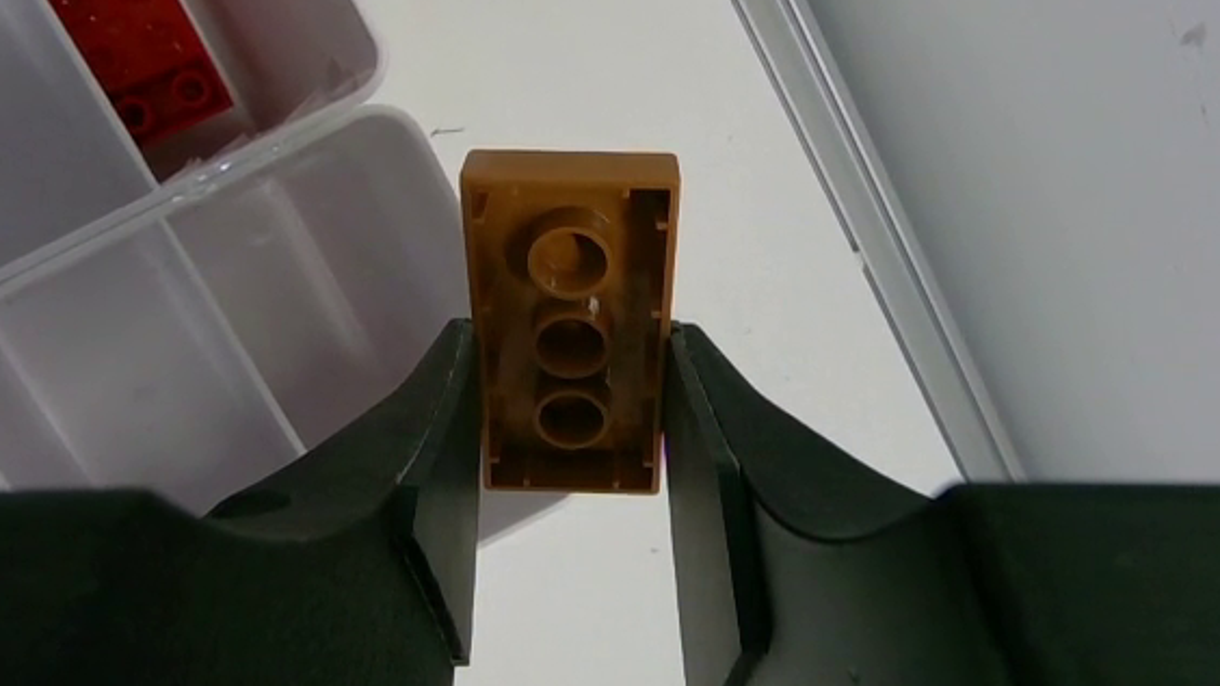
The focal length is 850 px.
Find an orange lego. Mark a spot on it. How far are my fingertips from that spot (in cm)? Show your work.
Where the fingertips would meet: at (575, 342), depth ≈ 14.9 cm
Orange lego: at (567, 230), depth ≈ 12.6 cm
Ahead = object depth - fingertip depth = 12.6 - 14.9 = -2.3 cm
Right of the fingertips ≈ -0.1 cm
Down from the fingertips ≈ -2.0 cm
Straight-line distance = √(ahead² + right² + down²) = √((-2.3)² + (-0.1)² + (-2.0)²) = 3.0 cm
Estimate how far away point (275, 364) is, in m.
0.28
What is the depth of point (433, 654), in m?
0.09
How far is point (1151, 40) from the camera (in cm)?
31.7
